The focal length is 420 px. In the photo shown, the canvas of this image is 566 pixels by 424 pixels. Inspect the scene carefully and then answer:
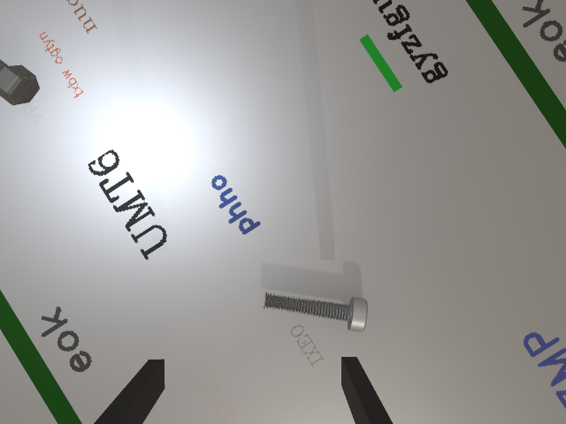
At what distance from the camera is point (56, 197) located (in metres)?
0.205

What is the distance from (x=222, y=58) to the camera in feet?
0.670

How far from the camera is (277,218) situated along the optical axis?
7.95 inches

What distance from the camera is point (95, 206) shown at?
205 millimetres

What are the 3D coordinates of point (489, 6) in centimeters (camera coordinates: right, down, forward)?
(9.9, -9.9, 20.1)

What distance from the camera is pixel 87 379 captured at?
0.203m

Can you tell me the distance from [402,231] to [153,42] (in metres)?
0.153

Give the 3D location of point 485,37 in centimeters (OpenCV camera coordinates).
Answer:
(9.7, -8.4, 20.1)

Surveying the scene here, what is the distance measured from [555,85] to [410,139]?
73 mm

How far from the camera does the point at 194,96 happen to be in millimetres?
204

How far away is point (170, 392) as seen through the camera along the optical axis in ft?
0.662

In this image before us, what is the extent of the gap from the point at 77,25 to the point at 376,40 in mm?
147

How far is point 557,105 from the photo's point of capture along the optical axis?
19.9 centimetres

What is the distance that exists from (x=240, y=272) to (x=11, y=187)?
0.121 m
